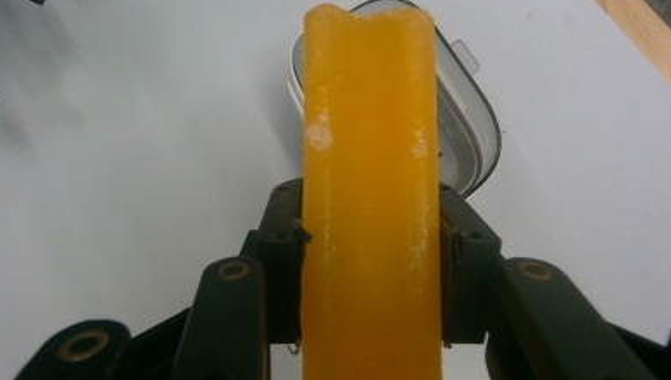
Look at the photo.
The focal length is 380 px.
delta depth the point at (83, 247) vs the orange block at (369, 154)? [cm]

13.9 cm.

Measure how far the orange block at (369, 154) and the container at (471, 137) are from each other. [cm]

13.3 cm.

Which of the point at (459, 83) and the point at (590, 113) is at the greater distance from the camera?

The point at (590, 113).

Tell me the distance from the camera to the point at (645, 63). [cm]

27.7 cm.

What's the camera depth reading for the point at (644, 218)? [cm]

24.6 cm.

Distance between the point at (644, 218) and the point at (428, 313) please
[cm]

24.5 cm.

Taking the container at (471, 137) as the closer one, how much farther is the point at (106, 159)? [cm]

3.7 cm.

Can you tell how far the point at (428, 313) is from the camera? [cm]

8.0 cm.

